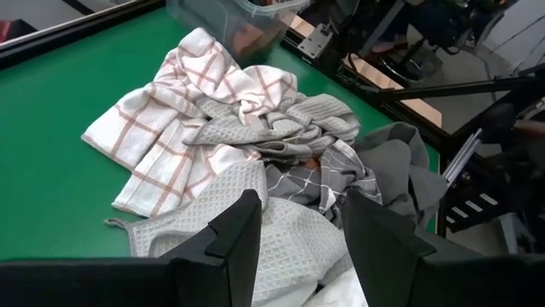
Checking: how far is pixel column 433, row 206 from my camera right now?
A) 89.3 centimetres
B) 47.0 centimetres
B

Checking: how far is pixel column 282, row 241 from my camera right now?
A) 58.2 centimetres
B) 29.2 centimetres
B

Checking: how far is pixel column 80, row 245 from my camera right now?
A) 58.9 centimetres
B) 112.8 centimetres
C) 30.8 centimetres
C

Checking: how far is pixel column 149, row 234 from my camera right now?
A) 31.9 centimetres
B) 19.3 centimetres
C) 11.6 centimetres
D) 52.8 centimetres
A

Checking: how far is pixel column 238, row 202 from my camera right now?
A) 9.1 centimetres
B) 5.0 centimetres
A

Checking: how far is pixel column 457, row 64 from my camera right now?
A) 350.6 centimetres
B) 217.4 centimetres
A

